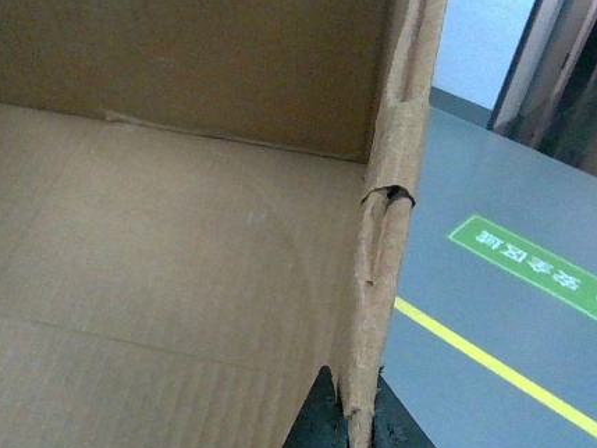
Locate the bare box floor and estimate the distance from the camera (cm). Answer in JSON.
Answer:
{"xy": [92, 299], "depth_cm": 29.5}

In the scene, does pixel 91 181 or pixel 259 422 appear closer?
pixel 259 422

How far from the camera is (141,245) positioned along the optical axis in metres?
0.32

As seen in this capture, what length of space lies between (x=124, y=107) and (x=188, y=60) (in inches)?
2.63

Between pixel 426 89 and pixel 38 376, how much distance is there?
0.787ft

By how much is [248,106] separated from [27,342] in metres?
0.18

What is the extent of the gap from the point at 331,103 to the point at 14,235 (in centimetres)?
19.7

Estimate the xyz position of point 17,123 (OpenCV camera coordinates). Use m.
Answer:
(-0.184, -0.066, 0.368)

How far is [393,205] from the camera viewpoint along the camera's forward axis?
0.326 ft

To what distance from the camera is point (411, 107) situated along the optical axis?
0.11 meters

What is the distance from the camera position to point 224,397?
0.867 ft

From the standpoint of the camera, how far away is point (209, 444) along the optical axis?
0.25 m

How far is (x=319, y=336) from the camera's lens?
0.931ft

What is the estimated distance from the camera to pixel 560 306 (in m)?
1.86

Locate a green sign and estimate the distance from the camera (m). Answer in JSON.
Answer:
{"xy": [551, 273], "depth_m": 2.000}

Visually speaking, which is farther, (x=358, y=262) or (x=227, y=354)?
(x=227, y=354)

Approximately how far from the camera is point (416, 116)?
109mm

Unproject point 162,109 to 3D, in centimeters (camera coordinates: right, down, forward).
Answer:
(-8.5, -7.1, 35.2)
